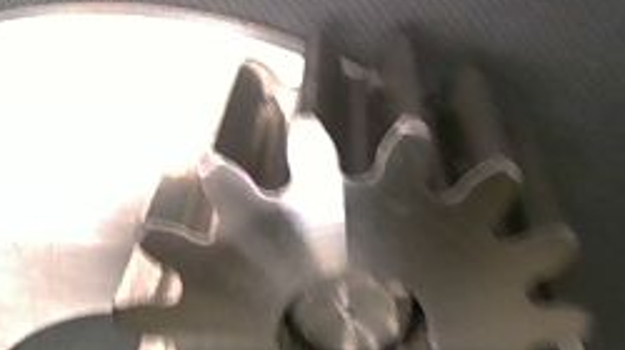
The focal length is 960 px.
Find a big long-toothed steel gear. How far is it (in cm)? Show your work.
Position in the image: (331, 291)
Edges: (121, 308), (575, 246)
Size in pixels = √((575 - 121)² + (308 - 246)²) = 458 px
Actual size ≈ 4.7 cm
Depth = focal length · actual size / size in pixels = 960 · 4.7 / 458 = 9.9 cm
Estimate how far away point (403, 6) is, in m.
0.128
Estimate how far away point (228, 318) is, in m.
0.100
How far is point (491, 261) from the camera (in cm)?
9.9
